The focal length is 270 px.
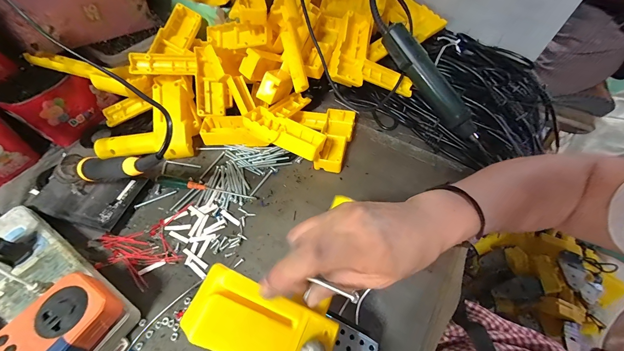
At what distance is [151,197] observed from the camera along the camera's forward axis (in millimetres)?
388

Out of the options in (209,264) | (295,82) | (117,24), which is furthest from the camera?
(117,24)

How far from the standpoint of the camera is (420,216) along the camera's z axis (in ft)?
0.652

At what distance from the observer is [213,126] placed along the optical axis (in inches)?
17.76

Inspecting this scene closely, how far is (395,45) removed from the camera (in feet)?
1.359

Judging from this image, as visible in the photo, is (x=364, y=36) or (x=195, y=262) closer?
(x=195, y=262)

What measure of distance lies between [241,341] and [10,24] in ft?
1.745

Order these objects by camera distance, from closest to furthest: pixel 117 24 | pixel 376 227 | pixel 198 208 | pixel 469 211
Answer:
1. pixel 376 227
2. pixel 469 211
3. pixel 198 208
4. pixel 117 24

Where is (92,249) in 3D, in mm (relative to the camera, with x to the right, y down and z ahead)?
(-275, 93, 337)

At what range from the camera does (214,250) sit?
34.0 cm

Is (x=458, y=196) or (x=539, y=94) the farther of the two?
(x=539, y=94)

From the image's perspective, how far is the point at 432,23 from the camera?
0.481 meters

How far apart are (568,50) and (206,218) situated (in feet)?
3.597

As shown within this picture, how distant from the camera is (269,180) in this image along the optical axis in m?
0.405

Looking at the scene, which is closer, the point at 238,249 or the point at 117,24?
the point at 238,249

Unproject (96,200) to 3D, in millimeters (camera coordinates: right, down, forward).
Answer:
(-293, 35, 367)

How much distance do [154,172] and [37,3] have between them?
28.0 cm

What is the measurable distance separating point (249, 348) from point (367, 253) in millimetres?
93

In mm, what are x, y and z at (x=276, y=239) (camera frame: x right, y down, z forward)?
(-47, 84, 351)

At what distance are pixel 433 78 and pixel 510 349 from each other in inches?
15.40

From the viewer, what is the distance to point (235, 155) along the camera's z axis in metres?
0.427

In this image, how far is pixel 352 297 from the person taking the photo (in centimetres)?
17.0

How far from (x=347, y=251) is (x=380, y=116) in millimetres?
376
